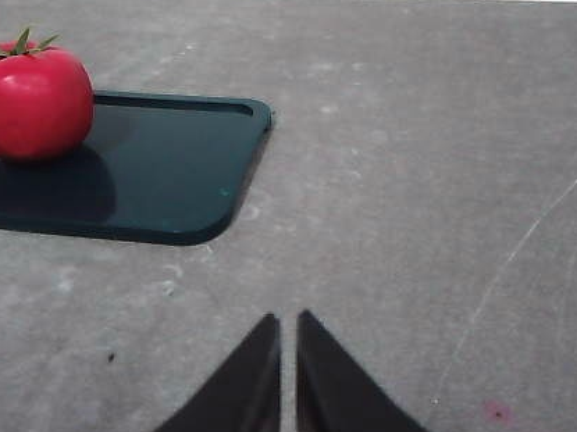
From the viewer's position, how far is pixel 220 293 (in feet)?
0.993

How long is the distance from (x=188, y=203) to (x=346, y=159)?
4.31 inches

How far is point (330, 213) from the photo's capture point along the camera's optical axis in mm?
355

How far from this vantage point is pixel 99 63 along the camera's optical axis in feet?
1.749

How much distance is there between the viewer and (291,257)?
0.323 m

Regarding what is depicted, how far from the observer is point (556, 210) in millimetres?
355

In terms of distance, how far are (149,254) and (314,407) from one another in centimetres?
24.5

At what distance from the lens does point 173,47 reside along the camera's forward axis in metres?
0.562

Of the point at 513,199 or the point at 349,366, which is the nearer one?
the point at 349,366

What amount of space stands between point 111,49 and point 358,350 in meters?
0.403

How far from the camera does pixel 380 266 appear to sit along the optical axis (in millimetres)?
318

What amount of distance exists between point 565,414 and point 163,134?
29.3 centimetres

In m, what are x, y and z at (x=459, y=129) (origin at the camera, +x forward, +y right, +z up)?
(0.432, 0.118, 0.060)

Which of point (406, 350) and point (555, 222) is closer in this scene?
point (406, 350)

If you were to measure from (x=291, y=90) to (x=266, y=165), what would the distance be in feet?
0.367

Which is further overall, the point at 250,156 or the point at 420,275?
the point at 250,156

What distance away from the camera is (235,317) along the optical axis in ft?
0.950

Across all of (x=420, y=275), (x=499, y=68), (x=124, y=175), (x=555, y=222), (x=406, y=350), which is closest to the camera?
(x=406, y=350)

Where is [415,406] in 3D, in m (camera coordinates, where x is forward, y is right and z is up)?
(0.250, 0.049, -0.074)

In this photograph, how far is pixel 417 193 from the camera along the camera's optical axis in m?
0.370

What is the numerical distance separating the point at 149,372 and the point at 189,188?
5.19 inches

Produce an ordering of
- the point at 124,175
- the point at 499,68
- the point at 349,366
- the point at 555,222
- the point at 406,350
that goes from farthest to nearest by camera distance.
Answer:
the point at 499,68 → the point at 124,175 → the point at 555,222 → the point at 406,350 → the point at 349,366

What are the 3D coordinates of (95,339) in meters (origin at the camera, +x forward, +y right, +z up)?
(0.280, -0.085, -0.054)
